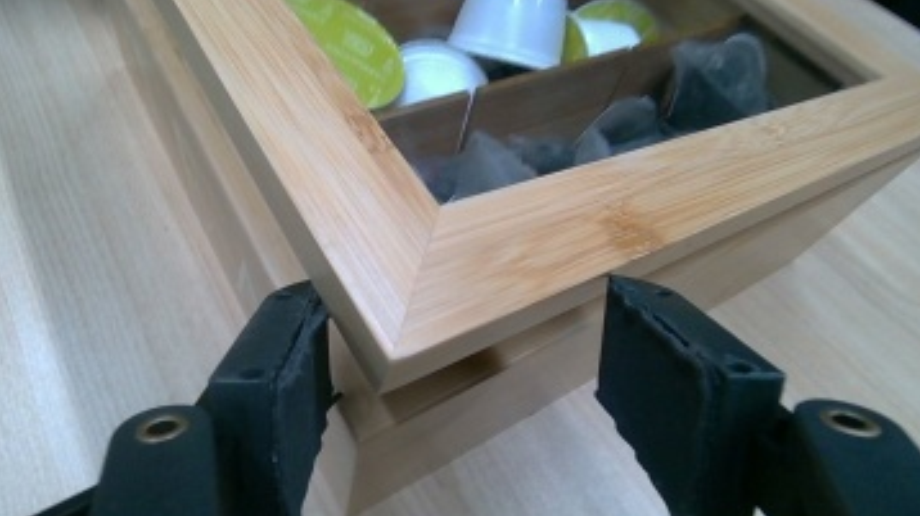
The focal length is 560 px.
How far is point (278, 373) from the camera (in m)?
0.07
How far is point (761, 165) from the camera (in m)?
0.14
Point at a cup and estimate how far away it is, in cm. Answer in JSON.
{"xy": [512, 19], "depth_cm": 20.4}
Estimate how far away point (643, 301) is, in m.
0.09
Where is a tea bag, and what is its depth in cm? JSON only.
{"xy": [720, 75], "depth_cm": 19.7}
